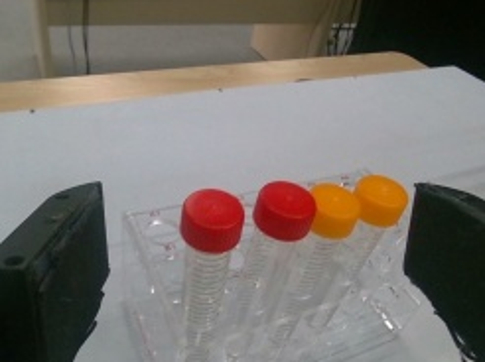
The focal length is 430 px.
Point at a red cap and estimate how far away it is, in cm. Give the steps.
Pixel: (211, 211)
Endpoints: (183, 216), (241, 225)
Span in pixels = sqrt((241 - 183)^2 + (225 - 216)^2) = 59 px
True span: about 1.9 cm
Distance from the camera = focal length * true span / span in pixels = 430 * 1.9 / 59 = 13.8 cm
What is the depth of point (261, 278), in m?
0.180
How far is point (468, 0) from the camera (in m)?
1.132
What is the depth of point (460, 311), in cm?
8.4
